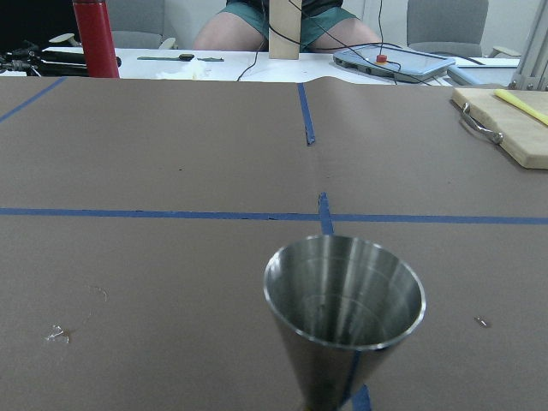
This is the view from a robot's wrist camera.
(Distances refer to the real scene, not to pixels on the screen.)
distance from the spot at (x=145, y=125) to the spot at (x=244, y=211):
0.241 m
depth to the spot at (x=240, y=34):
1.361 m
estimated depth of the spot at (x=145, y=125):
0.520 m
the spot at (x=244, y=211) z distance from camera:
0.360 m
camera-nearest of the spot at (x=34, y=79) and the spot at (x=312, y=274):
the spot at (x=312, y=274)
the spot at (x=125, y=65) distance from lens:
1.147 m
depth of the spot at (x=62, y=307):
0.263 m
